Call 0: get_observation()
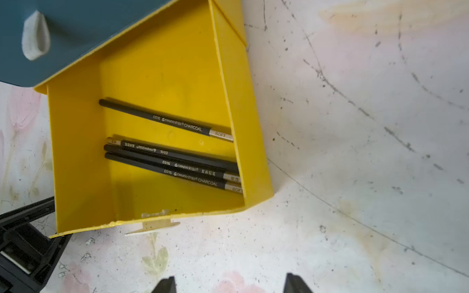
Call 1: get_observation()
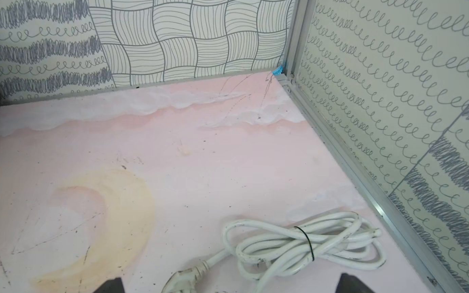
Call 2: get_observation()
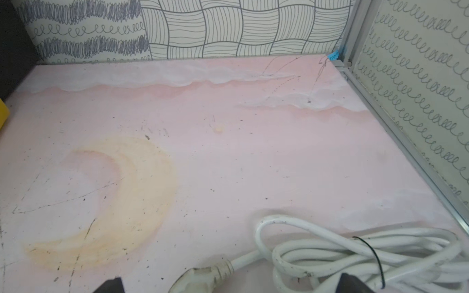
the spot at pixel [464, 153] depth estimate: 29.2 cm
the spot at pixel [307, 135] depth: 30.0 cm
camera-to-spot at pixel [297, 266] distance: 15.8 cm
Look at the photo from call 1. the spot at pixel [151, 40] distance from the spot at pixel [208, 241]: 37.1 cm
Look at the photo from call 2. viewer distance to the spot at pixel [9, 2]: 33.5 cm
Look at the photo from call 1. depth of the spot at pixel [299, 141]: 38.0 cm
